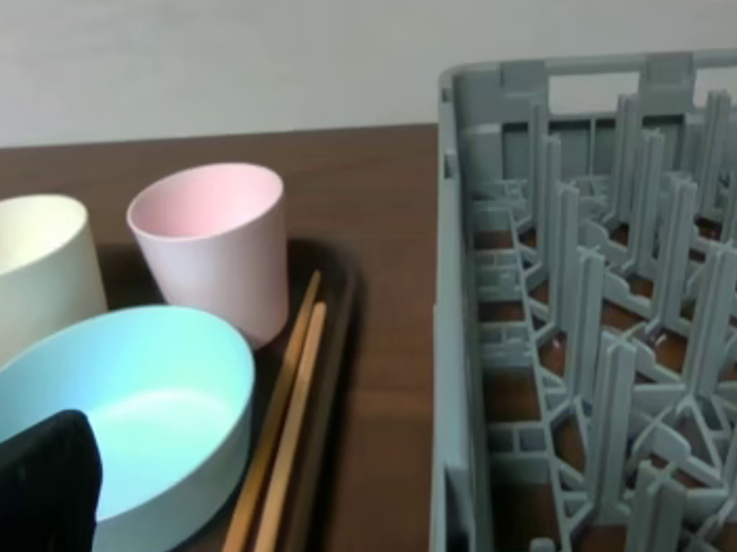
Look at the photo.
Prompt: From the camera's spot, on which side of the pink cup at (206, 214) should I tell someone to look for the white cup at (1, 308), right or left?
Response: Left.

Prompt: If the arm must grab whichever item is horizontally nearer the left edge of the image, which does it take, the white cup at (1, 308) or the pink cup at (206, 214)?
Response: The white cup.

